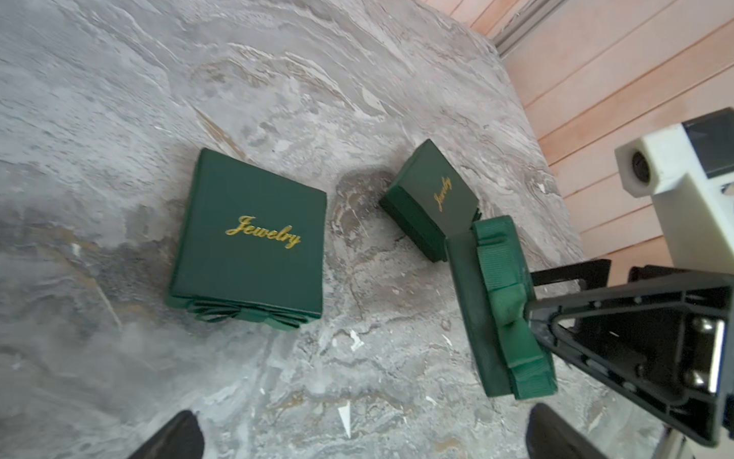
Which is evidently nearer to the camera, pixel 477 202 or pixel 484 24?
pixel 477 202

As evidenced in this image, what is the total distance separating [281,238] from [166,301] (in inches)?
2.64

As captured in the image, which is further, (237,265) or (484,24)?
(484,24)

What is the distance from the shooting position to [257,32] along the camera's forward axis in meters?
0.303

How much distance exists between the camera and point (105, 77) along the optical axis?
0.213m

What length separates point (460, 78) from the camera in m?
0.529

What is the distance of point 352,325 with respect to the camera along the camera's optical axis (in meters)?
0.258

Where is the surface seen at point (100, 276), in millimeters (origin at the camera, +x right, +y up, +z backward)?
(-139, -23, -176)

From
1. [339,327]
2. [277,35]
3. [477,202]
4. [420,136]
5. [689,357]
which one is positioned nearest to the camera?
[689,357]

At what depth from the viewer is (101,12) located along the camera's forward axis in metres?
0.225

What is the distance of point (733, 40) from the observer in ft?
1.603

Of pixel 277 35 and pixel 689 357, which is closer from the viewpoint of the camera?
pixel 689 357

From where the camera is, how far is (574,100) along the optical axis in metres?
0.636

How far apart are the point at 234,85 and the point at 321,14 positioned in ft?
0.523

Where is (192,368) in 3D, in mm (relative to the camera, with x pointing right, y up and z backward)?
(-96, -72, -187)

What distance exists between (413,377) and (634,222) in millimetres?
538

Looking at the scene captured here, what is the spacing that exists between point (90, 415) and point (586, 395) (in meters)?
0.493

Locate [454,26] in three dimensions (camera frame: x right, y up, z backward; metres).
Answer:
(0.149, 0.327, -0.587)

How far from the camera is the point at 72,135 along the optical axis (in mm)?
191

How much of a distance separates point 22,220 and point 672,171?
0.323 m

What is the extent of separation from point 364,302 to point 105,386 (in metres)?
0.166

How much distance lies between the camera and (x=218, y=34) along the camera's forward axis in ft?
0.907

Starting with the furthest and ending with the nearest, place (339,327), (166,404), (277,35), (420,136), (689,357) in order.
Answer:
(420,136) > (277,35) > (339,327) > (166,404) > (689,357)
